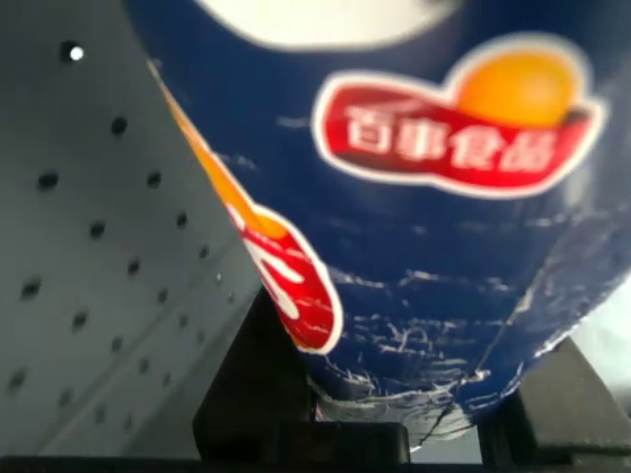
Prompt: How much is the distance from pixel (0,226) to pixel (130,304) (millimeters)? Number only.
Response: 60

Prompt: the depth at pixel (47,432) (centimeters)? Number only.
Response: 16

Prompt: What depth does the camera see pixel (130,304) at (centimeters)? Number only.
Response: 17

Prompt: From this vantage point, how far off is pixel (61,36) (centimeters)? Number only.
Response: 11

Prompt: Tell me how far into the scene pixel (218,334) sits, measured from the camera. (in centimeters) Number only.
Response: 23

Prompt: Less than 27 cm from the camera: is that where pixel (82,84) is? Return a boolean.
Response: true

